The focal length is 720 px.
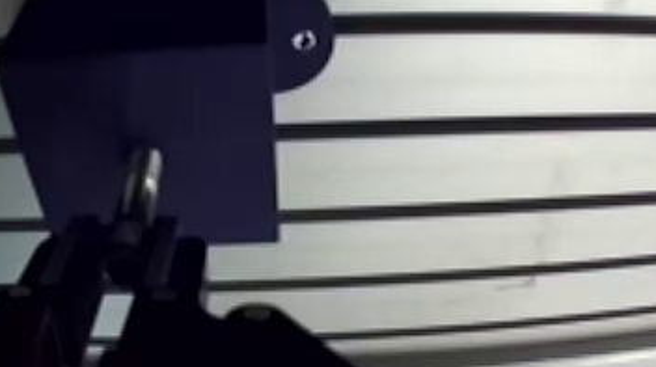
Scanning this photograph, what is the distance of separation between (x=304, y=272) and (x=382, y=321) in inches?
2.46

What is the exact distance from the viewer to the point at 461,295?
1.231ft

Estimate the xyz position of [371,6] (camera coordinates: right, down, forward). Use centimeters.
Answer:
(1.6, -6.3, 25.0)

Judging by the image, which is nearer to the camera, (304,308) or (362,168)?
(362,168)

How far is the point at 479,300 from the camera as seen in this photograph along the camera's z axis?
1.246ft

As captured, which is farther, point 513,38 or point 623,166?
point 623,166

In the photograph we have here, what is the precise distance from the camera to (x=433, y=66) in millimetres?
271

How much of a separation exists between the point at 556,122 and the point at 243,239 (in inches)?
6.03

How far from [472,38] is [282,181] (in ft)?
0.34

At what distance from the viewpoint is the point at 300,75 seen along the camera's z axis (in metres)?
0.25

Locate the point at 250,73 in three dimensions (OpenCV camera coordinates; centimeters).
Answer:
(-2.0, -2.9, 18.4)

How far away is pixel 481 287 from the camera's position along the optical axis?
0.37 m

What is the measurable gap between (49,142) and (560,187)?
0.750ft

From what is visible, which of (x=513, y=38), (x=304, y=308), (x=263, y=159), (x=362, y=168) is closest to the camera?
(x=263, y=159)

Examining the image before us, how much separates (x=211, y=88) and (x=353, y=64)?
0.305ft

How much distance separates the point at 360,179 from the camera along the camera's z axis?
310 mm

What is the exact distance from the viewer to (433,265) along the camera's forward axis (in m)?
0.35

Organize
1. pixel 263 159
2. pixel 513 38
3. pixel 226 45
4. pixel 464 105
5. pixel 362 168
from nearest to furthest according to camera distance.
pixel 226 45 < pixel 263 159 < pixel 513 38 < pixel 464 105 < pixel 362 168

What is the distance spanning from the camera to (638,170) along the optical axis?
319 millimetres

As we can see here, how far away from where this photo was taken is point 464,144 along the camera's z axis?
300 mm

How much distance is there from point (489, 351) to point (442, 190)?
14.7cm

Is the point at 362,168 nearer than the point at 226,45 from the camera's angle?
No

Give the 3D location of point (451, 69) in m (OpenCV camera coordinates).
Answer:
(0.048, -0.044, 0.272)
